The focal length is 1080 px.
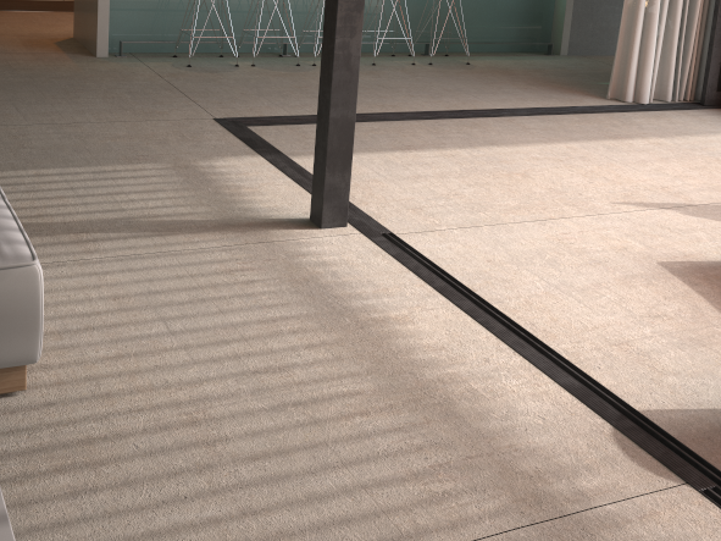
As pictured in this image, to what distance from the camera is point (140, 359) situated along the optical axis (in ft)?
11.1

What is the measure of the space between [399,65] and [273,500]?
5962 millimetres

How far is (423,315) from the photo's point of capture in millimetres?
3814

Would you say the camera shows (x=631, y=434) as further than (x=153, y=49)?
No

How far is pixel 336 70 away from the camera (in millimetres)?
4338

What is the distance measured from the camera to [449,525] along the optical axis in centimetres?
268

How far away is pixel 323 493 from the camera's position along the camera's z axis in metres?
2.77

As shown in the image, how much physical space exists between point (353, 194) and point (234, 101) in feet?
6.04

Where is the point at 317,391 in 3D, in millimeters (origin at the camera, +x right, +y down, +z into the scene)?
(-121, 346, 3258)

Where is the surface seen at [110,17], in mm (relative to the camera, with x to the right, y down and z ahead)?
(-1805, -1814, 7744)

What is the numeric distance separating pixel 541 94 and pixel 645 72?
2.52 ft

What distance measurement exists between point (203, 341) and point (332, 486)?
890mm

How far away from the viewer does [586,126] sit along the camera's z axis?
22.5 feet

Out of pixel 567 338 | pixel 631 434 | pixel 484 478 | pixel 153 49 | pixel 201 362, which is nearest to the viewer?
pixel 484 478

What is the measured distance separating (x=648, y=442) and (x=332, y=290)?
1.34 m

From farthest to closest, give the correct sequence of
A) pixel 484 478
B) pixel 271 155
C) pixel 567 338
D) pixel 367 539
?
pixel 271 155
pixel 567 338
pixel 484 478
pixel 367 539

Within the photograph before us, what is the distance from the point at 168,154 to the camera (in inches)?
215

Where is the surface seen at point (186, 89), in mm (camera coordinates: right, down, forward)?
(-1113, -1149, 6883)

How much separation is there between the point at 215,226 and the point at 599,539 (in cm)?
235

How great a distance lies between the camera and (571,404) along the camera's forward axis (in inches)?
129

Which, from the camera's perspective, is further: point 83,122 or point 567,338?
point 83,122

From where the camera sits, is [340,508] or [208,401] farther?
[208,401]

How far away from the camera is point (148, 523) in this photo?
2.63 metres
